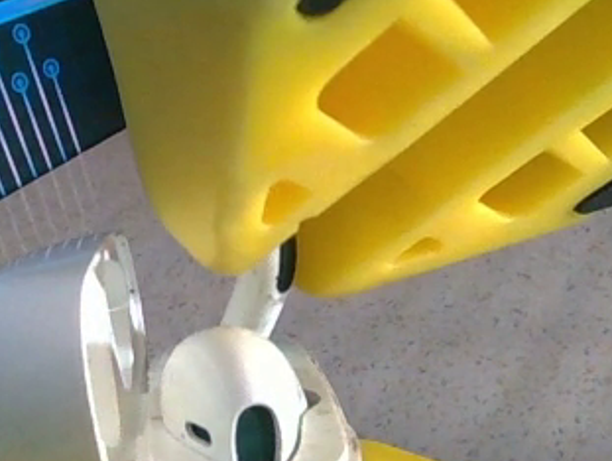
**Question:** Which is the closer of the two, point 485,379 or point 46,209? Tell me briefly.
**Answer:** Point 485,379.

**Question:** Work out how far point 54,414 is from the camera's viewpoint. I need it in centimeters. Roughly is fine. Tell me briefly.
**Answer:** Its depth is about 6 centimeters.

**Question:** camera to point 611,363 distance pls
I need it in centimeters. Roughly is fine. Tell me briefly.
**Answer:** I'd estimate 35 centimeters.

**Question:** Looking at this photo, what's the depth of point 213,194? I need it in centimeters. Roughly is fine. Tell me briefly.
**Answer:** It's 7 centimeters away.

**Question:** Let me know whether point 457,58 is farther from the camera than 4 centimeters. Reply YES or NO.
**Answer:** YES

